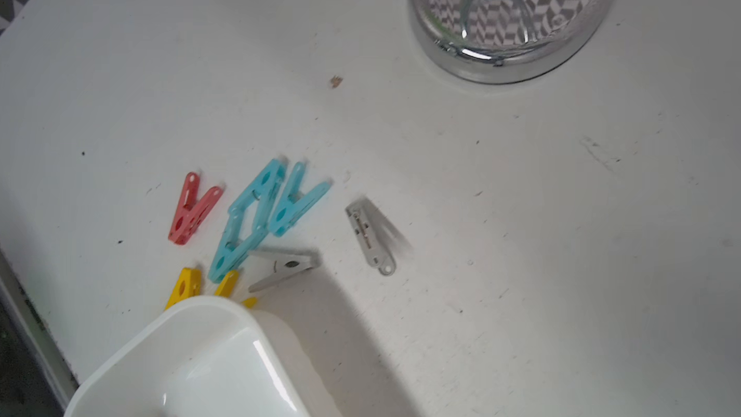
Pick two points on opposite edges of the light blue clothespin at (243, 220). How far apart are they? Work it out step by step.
Actual size ≈ 3.4 cm
Edges: (229, 215), (267, 228)
Size in the image = √((267 - 229)² + (228 - 215)²) = 40 px
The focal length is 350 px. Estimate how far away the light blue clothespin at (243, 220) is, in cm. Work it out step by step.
Depth = focal length · actual size / size in the image = 350 · 3.4 / 40 = 29.8 cm
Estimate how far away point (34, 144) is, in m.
0.339
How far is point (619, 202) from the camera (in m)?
0.236
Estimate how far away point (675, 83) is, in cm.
23.7
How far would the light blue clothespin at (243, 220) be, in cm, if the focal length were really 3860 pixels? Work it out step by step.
Depth = focal length · actual size / size in the image = 3860 · 3.4 / 40 = 328.1 cm
